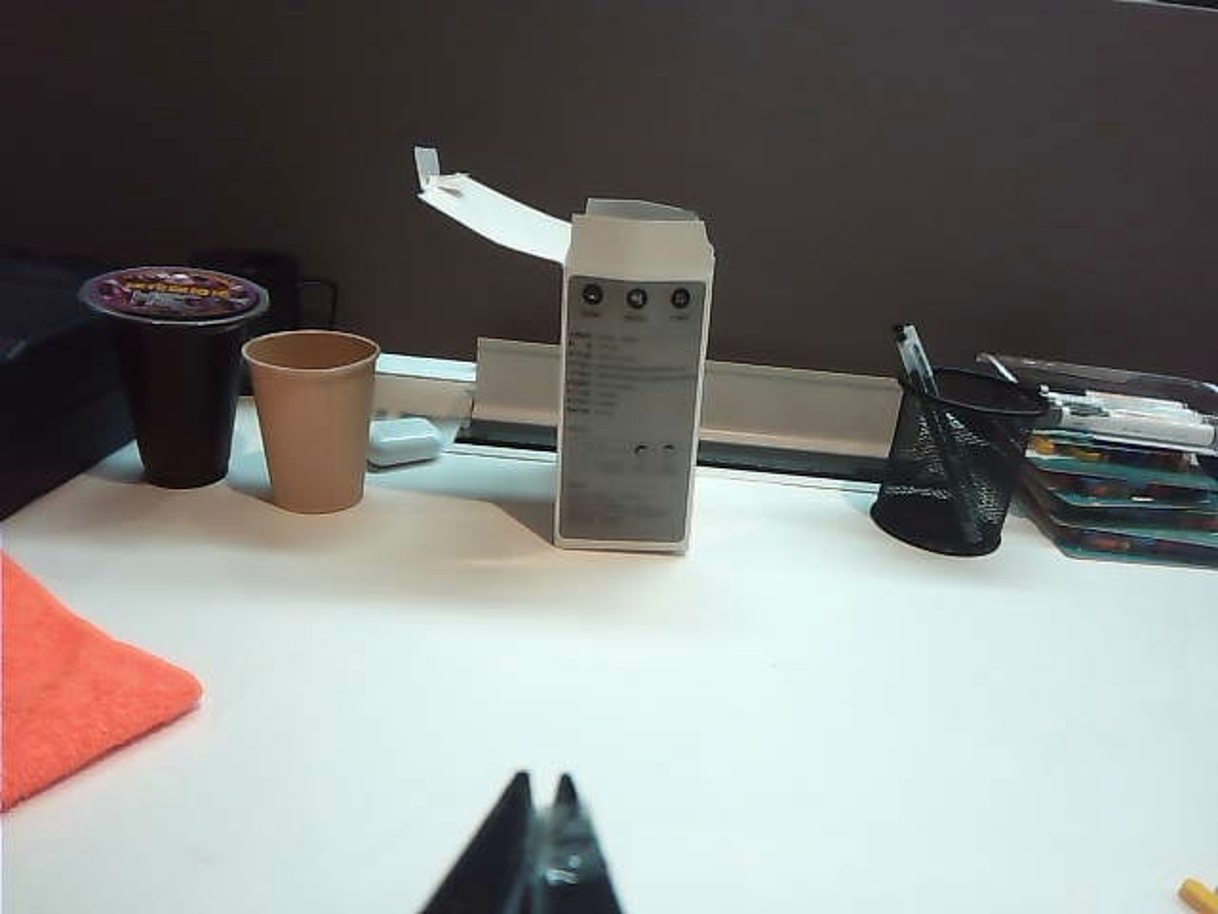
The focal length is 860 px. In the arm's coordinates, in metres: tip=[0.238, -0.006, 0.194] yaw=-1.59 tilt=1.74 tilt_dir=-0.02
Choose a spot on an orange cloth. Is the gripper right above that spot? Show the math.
Orange cloth: pixel (67, 695)
Going straight down, the gripper lands: below the image
Gap right in the image ≈ -0.202 m
Gap up in the image ≈ 0.214 m
Image right, in the arm's axes = (cos(yaw), sin(yaw)) = (cos(-1.59), sin(-1.59)) = (-0.019, -1.000)
Image up, in the arm's axes = (-sin(yaw), cos(yaw)) = (1.000, -0.019)
Move = gap right · image right + gap up · image up = -0.202 · (-0.019, -1.000) + 0.214 · (1.000, -0.019) = (0.218, 0.198) m
New position = tip + move = (0.238, -0.006) + (0.218, 0.198) = (0.456, 0.192) m
Length of the move = √(0.218² + 0.198²) = 0.294 m
Lined up (within 0.02 m)? 0.294 ≥ 0.02, so no
